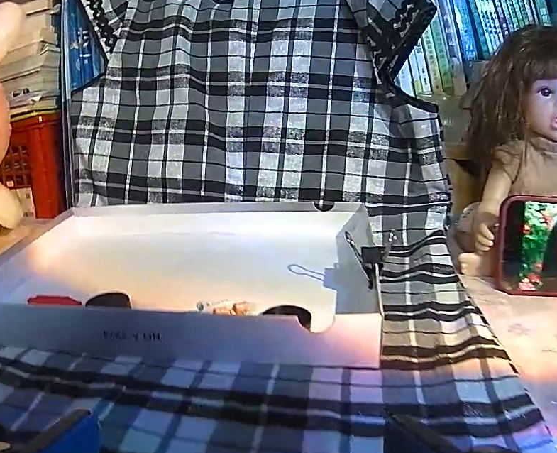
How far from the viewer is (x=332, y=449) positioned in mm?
232

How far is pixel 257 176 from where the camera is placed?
532 millimetres

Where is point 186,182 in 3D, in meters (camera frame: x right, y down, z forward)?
(-0.092, -0.045, 0.529)

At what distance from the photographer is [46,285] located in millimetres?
422

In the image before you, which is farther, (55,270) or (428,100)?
(428,100)

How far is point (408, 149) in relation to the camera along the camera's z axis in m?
0.520

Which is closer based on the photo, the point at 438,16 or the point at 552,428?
the point at 552,428

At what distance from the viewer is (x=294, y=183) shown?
0.528 metres

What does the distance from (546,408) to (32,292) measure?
0.392m

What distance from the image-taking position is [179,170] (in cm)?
53.0

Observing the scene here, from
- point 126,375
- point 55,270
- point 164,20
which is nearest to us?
point 126,375

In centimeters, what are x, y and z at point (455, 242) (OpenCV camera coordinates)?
(17.0, 1.3, 49.2)

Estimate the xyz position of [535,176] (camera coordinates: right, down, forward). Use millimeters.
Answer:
(238, -52, 451)

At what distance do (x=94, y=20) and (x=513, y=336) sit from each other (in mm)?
521

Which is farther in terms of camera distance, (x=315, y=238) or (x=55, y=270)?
(x=315, y=238)

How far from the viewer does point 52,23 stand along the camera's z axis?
58.6 cm

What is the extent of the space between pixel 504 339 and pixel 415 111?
0.243 metres

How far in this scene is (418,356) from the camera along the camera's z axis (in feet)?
1.016

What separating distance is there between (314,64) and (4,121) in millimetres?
336

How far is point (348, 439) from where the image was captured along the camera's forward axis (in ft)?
0.785

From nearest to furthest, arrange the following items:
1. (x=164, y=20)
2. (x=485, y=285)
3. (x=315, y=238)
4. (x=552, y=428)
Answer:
(x=552, y=428) → (x=485, y=285) → (x=315, y=238) → (x=164, y=20)

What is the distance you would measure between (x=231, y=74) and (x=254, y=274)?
0.747 ft

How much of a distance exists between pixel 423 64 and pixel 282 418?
0.473 metres
